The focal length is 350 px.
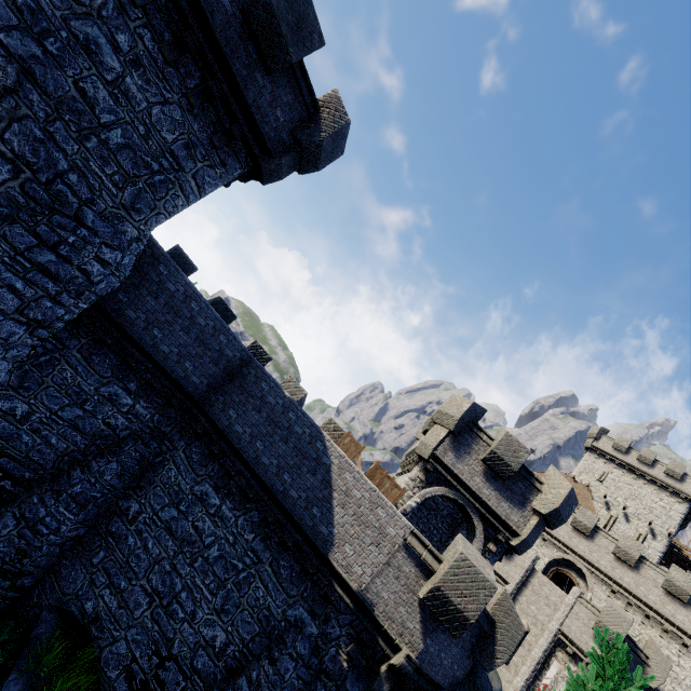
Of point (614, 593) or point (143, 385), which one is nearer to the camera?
point (143, 385)

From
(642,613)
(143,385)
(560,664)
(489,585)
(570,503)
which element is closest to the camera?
(489,585)

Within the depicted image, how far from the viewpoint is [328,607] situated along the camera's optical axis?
10.7m

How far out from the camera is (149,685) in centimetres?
995

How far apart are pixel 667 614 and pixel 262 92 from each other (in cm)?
3744

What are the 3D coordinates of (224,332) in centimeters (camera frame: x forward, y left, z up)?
(1277, 449, 50)

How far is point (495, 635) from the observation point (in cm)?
1147

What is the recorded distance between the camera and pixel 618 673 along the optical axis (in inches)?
250

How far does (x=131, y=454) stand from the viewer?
472 inches

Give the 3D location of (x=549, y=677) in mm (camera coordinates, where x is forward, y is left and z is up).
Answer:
(20734, -12214, -19924)

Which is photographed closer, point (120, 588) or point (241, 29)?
point (241, 29)

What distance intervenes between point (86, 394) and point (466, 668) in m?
15.5

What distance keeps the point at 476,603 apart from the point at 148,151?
15.0m

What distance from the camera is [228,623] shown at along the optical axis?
10.5m

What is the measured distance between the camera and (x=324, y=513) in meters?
11.3

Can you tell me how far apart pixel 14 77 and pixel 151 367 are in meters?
7.90

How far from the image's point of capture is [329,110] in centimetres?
1055

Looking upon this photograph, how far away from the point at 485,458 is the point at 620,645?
904cm

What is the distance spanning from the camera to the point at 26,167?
754 cm

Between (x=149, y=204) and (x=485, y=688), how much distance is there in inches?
743

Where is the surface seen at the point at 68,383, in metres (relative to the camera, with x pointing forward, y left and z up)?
(11.14, 8.93, -1.24)

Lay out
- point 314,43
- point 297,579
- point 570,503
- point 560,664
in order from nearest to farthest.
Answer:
point 314,43 < point 297,579 < point 570,503 < point 560,664

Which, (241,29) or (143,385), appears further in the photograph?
(143,385)
